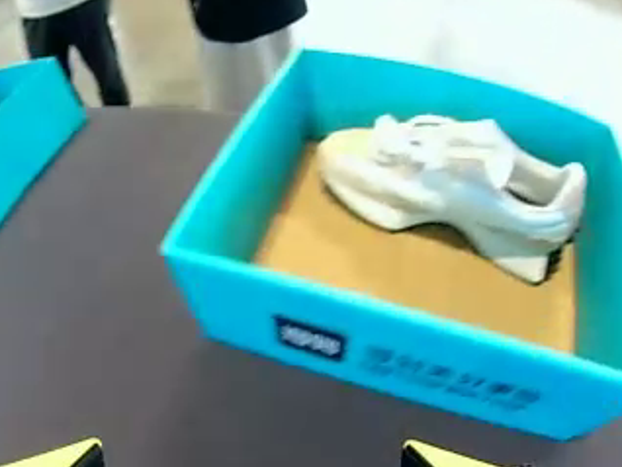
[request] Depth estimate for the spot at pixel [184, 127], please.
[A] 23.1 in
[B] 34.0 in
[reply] [A] 23.1 in
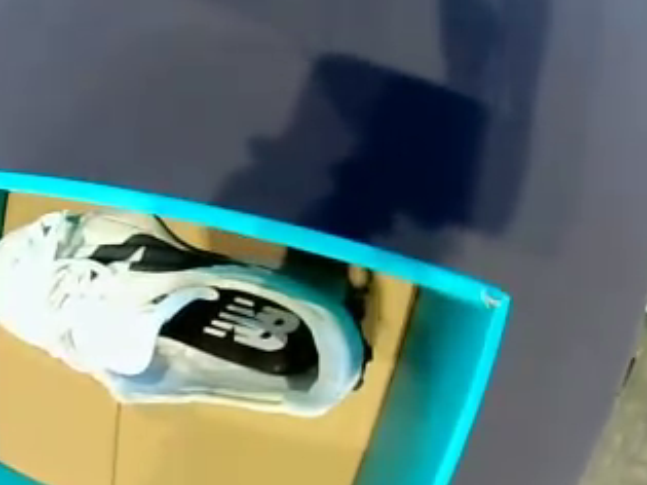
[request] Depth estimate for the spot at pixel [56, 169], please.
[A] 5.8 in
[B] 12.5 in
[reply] [B] 12.5 in
